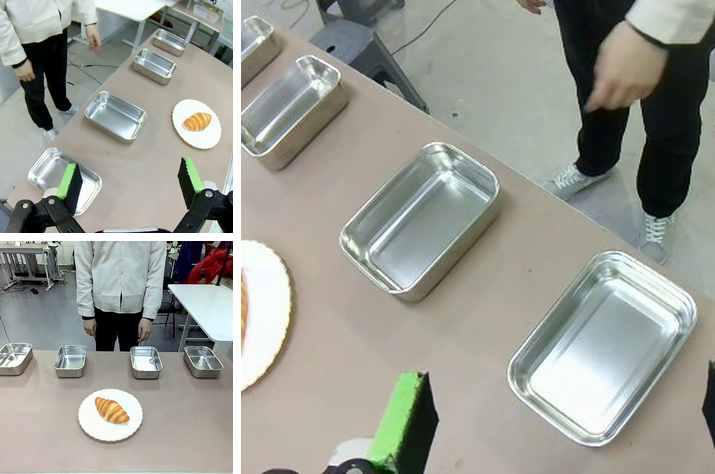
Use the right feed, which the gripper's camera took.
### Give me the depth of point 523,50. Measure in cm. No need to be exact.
201

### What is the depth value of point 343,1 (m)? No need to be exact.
2.04

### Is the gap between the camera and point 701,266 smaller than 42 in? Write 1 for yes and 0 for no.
0

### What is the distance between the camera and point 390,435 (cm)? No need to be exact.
11

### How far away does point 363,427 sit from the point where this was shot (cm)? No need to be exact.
54

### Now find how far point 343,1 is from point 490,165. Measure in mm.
1799

